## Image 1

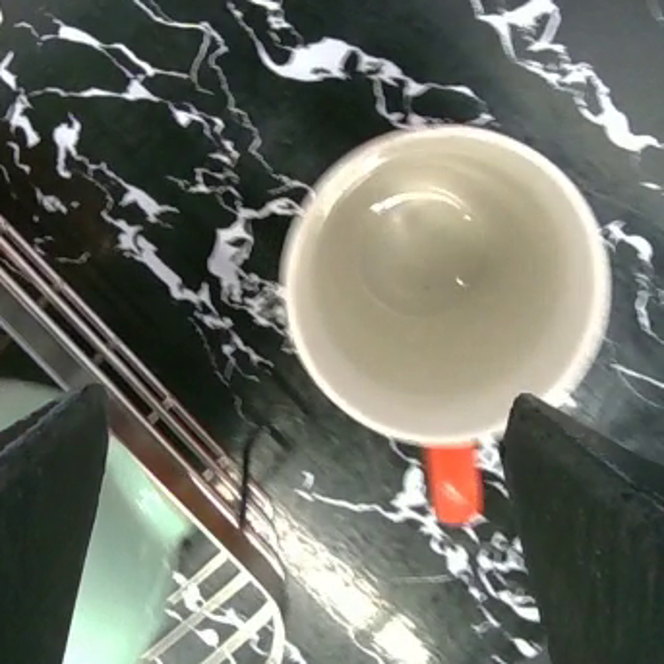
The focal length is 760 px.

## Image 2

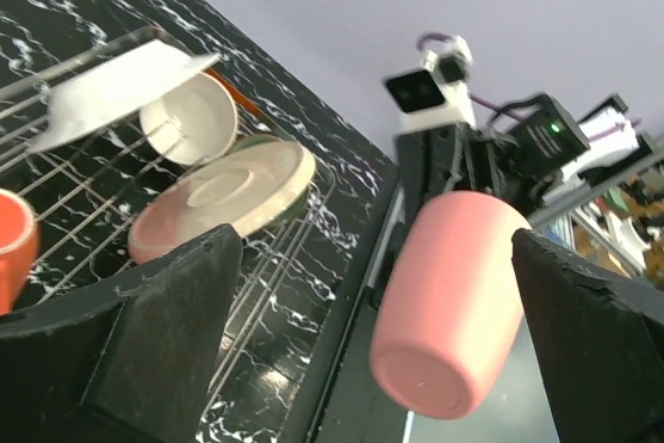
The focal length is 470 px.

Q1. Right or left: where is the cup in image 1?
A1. right

